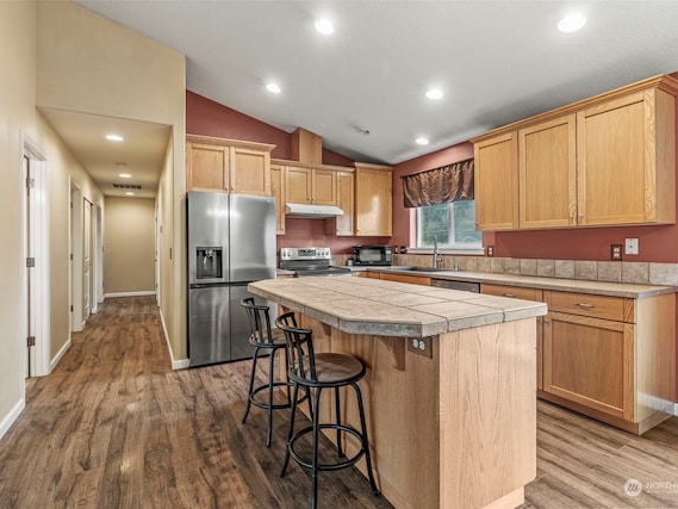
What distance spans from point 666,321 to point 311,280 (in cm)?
244

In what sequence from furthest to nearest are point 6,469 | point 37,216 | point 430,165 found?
1. point 430,165
2. point 37,216
3. point 6,469

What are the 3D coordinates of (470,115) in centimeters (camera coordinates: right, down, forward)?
(129, -138, 364)

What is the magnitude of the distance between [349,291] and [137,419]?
1.78 metres

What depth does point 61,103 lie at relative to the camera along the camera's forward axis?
121 inches

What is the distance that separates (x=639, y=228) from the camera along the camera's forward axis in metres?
2.77

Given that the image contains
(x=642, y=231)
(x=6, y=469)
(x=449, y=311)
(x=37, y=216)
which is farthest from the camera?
(x=37, y=216)

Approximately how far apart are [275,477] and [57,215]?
3.70 m

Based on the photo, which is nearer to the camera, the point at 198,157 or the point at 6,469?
the point at 6,469

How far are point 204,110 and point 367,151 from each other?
2.22 m

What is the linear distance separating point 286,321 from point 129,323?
4.26 m

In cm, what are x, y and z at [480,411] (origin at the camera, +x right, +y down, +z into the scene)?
(59, 65, 153)

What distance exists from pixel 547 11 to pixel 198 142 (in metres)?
3.26

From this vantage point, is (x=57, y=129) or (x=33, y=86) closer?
(x=33, y=86)

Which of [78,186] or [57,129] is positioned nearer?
[57,129]

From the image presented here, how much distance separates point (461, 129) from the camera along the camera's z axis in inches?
156

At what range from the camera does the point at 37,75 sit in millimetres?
2993

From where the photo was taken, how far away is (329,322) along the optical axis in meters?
1.49

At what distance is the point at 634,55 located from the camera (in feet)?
8.19

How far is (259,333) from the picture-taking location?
7.81ft

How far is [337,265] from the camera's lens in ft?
17.6

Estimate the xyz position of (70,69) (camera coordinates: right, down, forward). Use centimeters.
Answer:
(-232, -160, 311)

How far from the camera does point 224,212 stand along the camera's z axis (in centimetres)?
373
